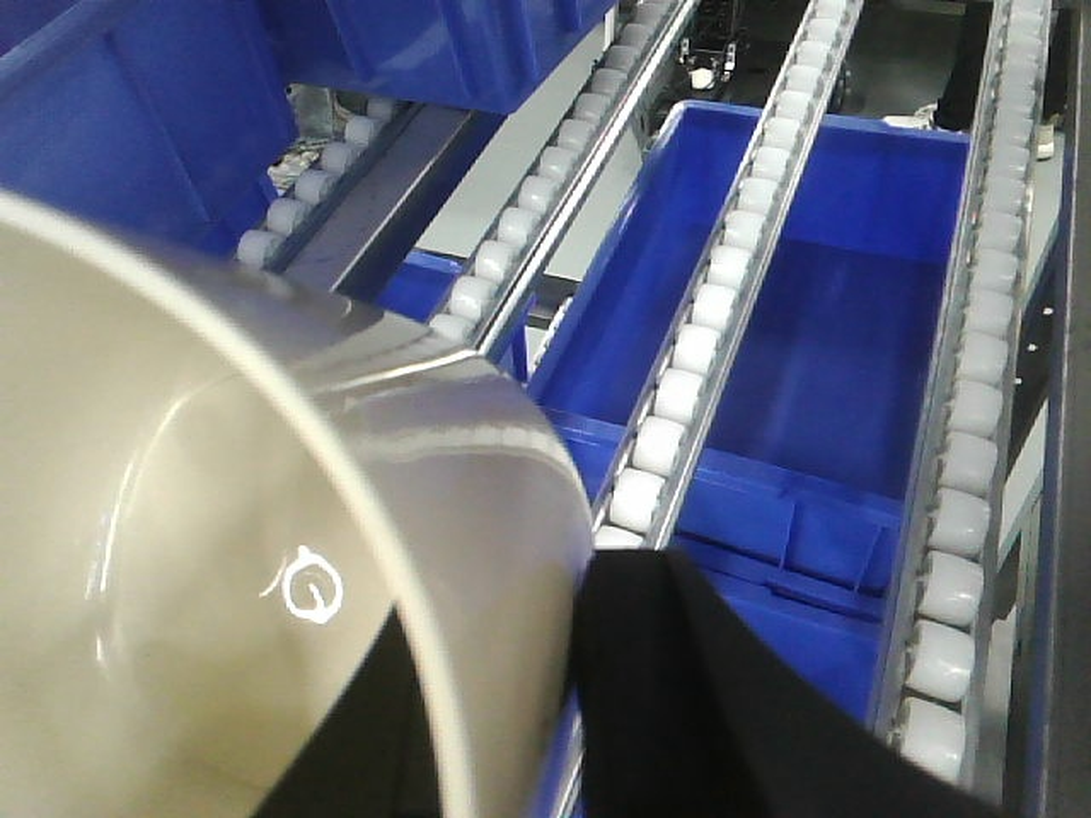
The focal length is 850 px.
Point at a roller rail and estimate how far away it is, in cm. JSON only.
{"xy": [926, 714], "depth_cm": 35.5}
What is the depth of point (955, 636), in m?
0.373
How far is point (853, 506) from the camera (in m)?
0.672
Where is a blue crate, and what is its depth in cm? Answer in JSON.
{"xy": [479, 55], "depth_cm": 57.1}
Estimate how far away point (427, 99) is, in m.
0.618
